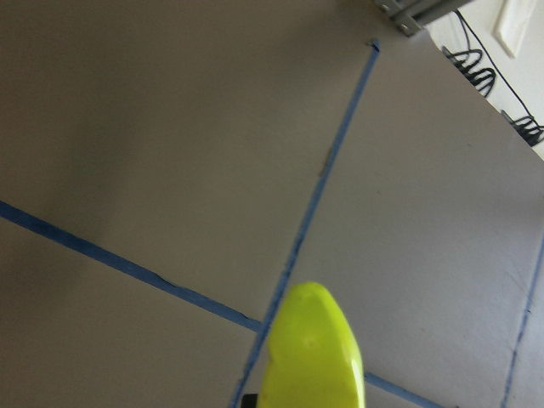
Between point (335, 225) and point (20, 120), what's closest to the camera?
point (20, 120)
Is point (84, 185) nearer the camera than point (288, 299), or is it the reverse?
point (288, 299)
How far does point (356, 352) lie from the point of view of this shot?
16.3 cm
